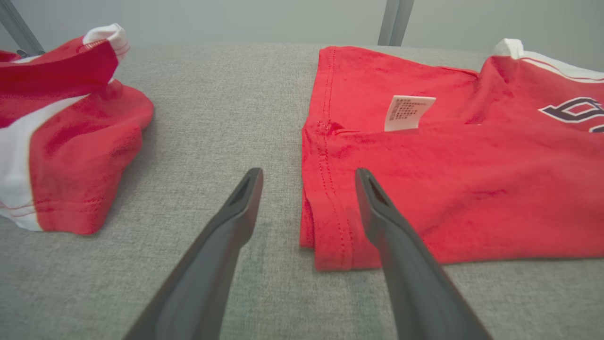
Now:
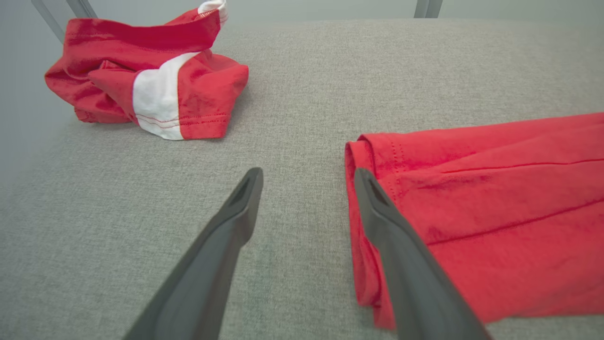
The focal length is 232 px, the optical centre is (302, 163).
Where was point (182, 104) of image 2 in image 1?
[37, 183]
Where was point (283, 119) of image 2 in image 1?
[192, 199]
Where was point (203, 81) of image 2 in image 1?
[67, 152]
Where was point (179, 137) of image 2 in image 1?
[37, 228]
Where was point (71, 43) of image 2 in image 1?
out of view
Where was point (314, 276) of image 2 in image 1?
out of view
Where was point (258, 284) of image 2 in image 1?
out of view
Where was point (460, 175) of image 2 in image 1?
hidden
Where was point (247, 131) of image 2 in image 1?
[136, 218]
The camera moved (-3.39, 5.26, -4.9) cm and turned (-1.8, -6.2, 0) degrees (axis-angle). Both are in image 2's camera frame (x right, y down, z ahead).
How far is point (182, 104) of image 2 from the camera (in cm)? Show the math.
Same point in image 1: (37, 183)
Lens distortion: too large to triangulate
Depth: about 17.7 cm
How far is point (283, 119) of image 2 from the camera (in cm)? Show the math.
Same point in image 1: (192, 199)
Lens distortion: small
Corrected for the turn = (192, 199) rotated by (1.8, 6.2, 0) degrees = (222, 190)
Disparity in y = 190 - 119 = 71 px
Pixels from centre = 190 - 163 = 27 px
Depth = (focal length * move down - pixels from centre * move ahead) / disparity = (232 * 5.26 - 27 * (-4.9)) / 71 = (1220.32 - (-132.3)) / 71 = 1352.62 / 71 = 19.1 cm
